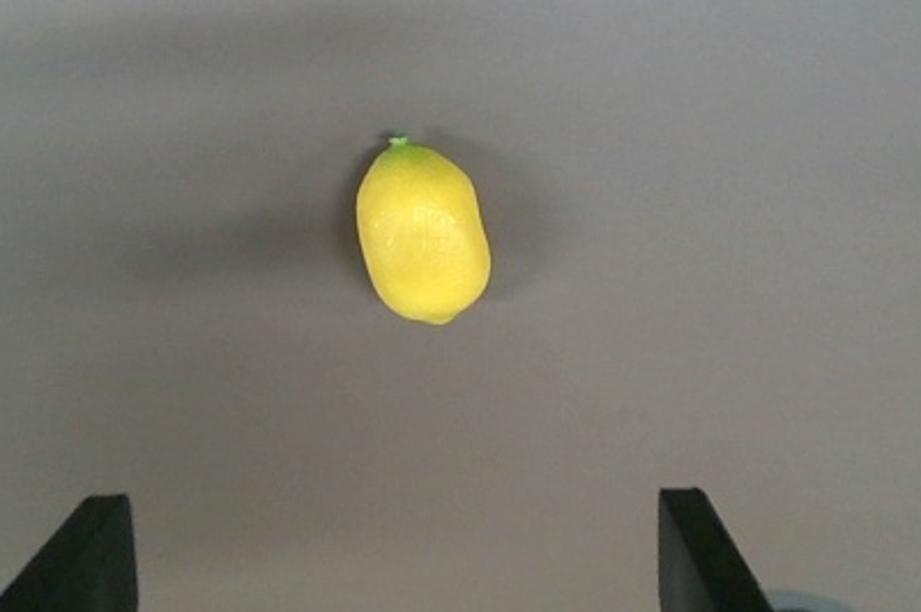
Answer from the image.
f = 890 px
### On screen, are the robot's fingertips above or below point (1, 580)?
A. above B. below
A.

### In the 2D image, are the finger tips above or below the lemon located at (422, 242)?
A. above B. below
B.

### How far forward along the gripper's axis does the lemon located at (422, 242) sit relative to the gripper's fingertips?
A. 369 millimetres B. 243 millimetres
B.

